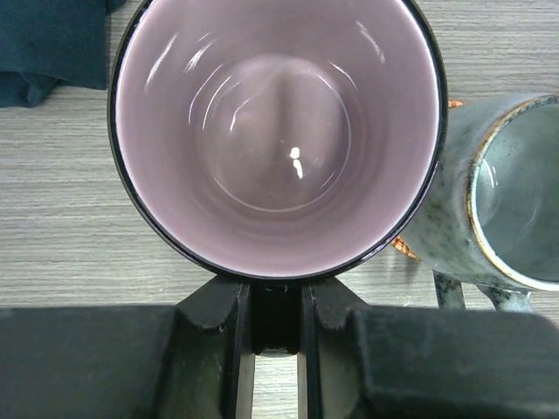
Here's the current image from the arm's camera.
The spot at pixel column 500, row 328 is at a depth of 3.3 cm.
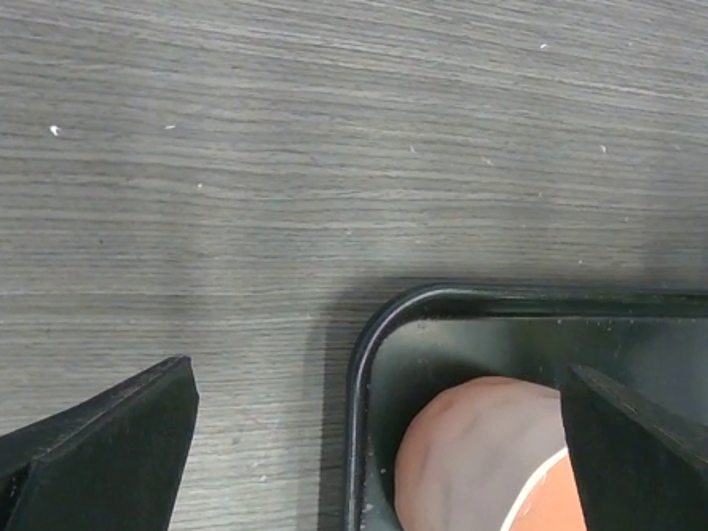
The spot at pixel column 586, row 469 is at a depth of 12.6 cm.
